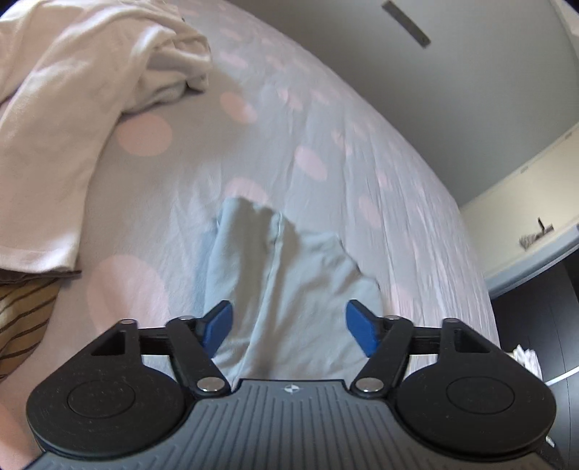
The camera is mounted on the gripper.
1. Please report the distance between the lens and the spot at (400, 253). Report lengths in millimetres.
506 mm.
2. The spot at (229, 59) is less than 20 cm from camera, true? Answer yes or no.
No.
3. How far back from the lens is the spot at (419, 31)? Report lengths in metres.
1.296 m.
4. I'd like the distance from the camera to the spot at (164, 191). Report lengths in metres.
0.241 m.
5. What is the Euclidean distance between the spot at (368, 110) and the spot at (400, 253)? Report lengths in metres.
0.769 m.
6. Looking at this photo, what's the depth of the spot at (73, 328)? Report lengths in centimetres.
13.7 cm.
